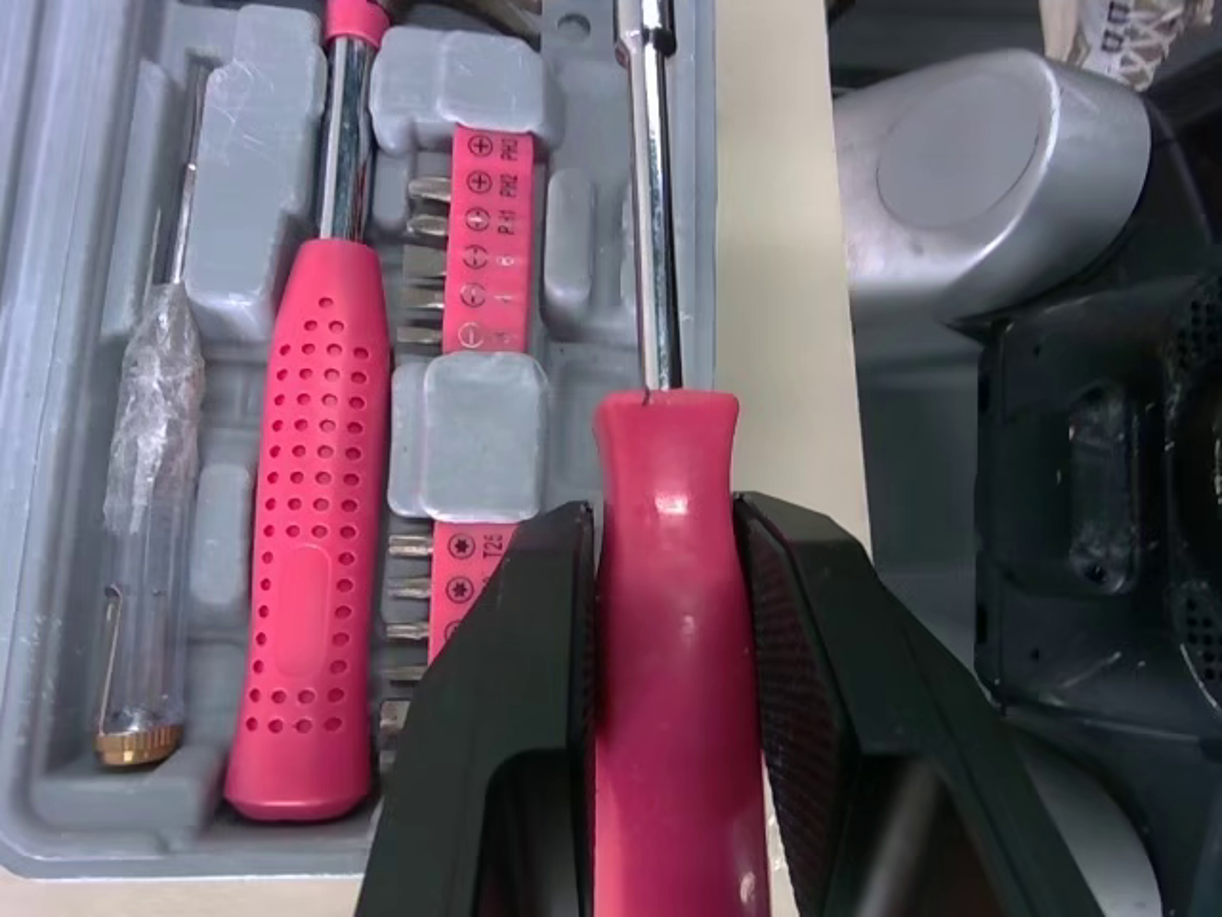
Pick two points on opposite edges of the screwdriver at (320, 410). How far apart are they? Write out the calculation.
True size: about 2.1 cm
Edges: (264, 407), (386, 414)
Size in pixels = sqrt((386 - 264)^2 + (414 - 407)^2) = 122 px
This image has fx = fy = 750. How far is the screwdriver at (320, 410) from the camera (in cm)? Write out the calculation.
Distance from the camera = focal length * true size / size in pixels = 750 * 2.1 / 122 = 12.9 cm
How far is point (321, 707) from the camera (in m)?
0.12
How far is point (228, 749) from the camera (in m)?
0.13
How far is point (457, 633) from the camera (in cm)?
6.9
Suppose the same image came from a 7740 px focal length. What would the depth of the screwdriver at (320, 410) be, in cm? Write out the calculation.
Distance from the camera = focal length * true size / size in pixels = 7740 * 2.1 / 122 = 133.2 cm
